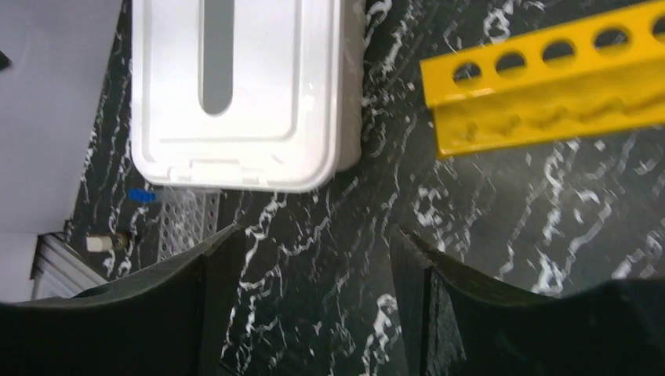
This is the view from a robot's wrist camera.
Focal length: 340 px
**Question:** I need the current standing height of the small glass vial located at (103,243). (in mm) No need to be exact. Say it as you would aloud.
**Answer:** thirty-eight millimetres

